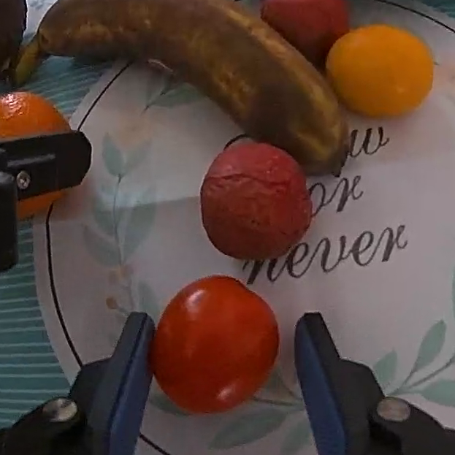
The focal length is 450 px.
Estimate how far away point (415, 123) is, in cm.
14.8
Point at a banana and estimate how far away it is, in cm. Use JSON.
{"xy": [208, 40], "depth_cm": 13.8}
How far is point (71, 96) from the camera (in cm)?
18.2
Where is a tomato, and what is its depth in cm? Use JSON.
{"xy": [216, 339], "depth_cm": 10.7}
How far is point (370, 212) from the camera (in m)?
0.140
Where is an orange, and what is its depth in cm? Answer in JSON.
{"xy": [17, 112], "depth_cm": 13.9}
